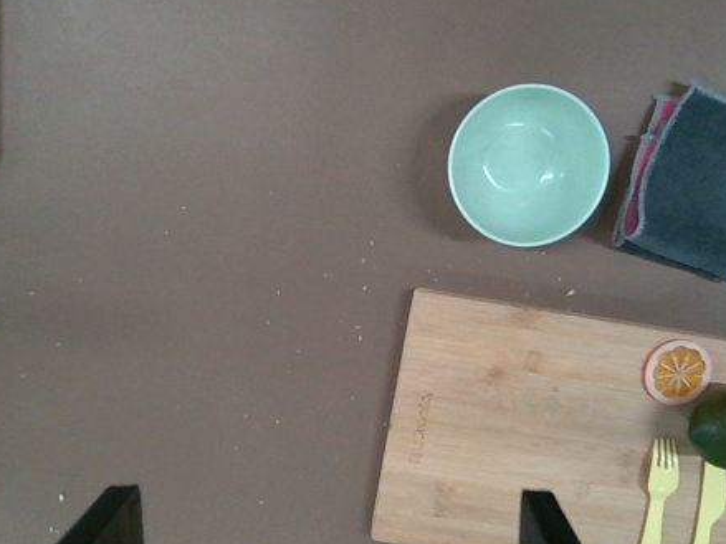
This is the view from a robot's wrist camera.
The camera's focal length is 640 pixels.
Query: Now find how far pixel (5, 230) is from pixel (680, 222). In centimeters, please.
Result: 55.8
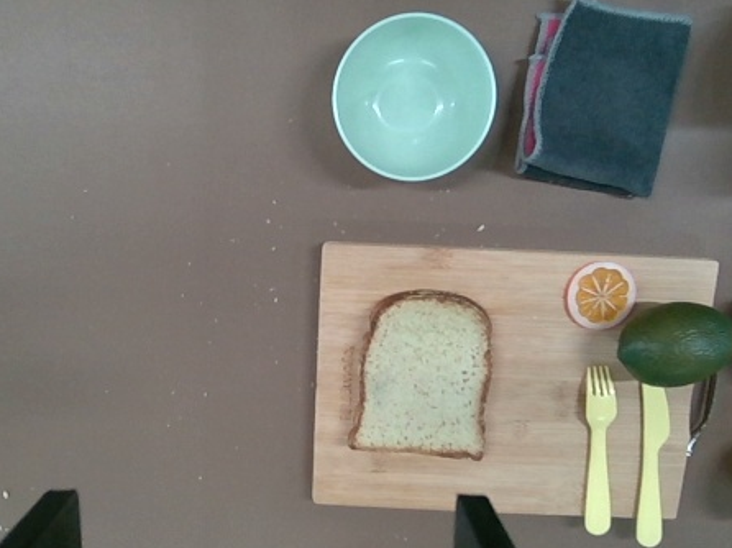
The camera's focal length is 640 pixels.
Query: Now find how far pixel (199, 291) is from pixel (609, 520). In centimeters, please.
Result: 41.4
